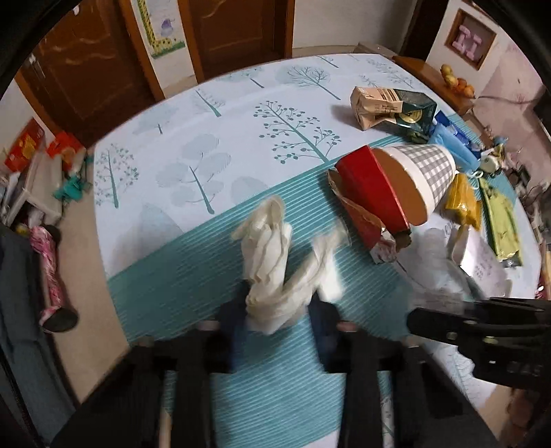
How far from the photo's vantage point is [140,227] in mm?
182

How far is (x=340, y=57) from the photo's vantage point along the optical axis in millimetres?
312

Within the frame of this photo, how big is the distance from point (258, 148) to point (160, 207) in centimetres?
11.8

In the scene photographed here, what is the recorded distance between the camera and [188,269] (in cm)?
17.0

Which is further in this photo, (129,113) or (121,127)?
(129,113)

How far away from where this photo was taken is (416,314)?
0.11 m

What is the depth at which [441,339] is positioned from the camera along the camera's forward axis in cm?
8.6

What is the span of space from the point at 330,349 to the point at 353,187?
135 mm

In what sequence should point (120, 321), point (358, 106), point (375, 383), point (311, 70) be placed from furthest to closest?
point (311, 70) > point (358, 106) > point (120, 321) > point (375, 383)

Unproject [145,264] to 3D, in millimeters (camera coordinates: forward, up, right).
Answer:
(170, -29, -120)

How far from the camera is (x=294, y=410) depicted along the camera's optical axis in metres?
0.13

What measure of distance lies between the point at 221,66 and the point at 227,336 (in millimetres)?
2055

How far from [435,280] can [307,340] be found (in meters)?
0.14

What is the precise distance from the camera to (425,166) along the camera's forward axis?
149 mm

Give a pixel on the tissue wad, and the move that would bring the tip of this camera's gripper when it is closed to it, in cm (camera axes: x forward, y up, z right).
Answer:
(272, 276), offset (-3.5, 1.5, -0.1)

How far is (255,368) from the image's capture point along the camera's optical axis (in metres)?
0.14

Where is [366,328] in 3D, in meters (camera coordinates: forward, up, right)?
(0.153, -0.080, 0.077)

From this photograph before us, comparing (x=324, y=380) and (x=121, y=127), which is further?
(x=121, y=127)
